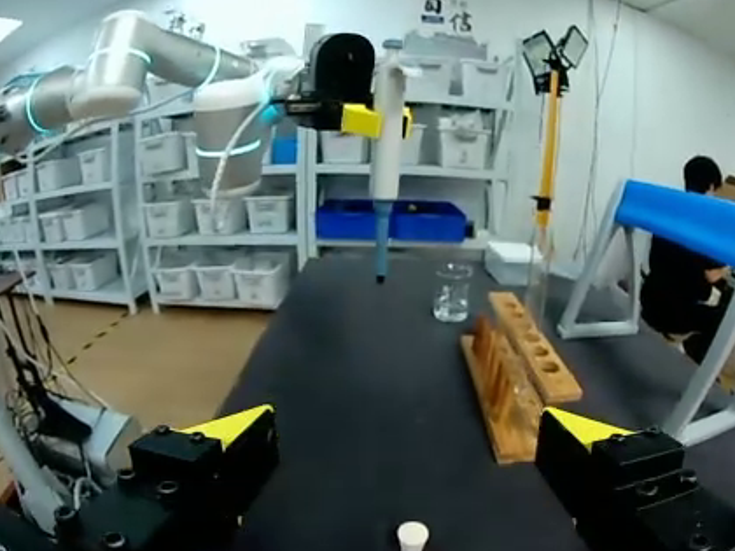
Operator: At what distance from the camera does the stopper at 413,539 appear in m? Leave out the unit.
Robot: 0.21
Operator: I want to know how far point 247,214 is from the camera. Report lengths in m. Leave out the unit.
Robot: 2.27
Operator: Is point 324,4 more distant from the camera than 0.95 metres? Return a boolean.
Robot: true
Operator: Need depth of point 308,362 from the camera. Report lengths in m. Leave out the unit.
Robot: 0.48
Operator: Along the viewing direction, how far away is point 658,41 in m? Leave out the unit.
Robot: 1.95
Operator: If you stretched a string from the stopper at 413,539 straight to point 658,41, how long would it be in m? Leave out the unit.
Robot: 3.76
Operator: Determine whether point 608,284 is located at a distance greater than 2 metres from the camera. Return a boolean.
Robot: true
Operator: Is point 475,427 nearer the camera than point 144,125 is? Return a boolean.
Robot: true
